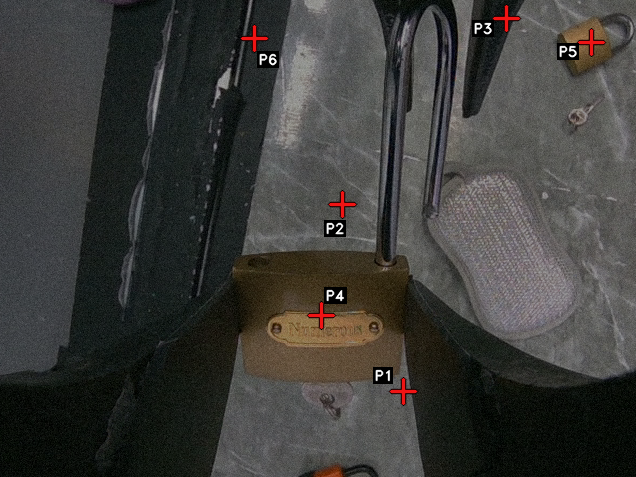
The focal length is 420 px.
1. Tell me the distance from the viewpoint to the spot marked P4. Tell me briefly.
The spot marked P4 sits about 13.7cm away.
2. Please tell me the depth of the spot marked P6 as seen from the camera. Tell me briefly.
The spot marked P6 sits about 38.4cm away.
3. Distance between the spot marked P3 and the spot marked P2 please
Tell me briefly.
I'd say 26.8cm.
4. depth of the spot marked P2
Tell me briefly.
The spot marked P2 sits about 38.1cm away.
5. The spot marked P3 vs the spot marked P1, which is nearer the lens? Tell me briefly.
The spot marked P3 sits closer.
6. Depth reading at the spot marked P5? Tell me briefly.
33.2cm.
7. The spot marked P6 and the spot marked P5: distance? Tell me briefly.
It's about 28.7cm.
